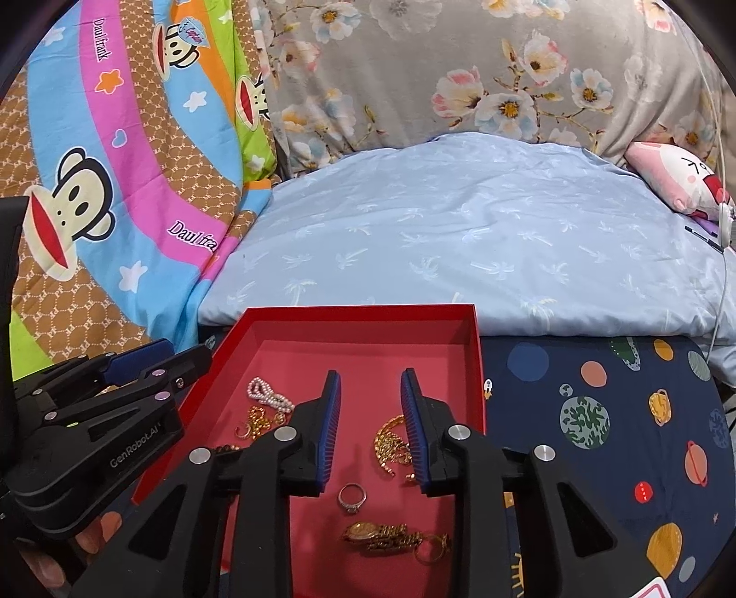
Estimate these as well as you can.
Between the gold watch at pixel column 380, row 536 and the point at column 574, row 353, the one more in the foreground is the gold watch at pixel column 380, row 536.
Between the point at column 155, row 135 and the point at column 335, row 296, the one more in the foreground is the point at column 335, row 296.
Between the point at column 457, row 278 and the point at column 551, row 414, the one more in the foreground is the point at column 551, row 414.
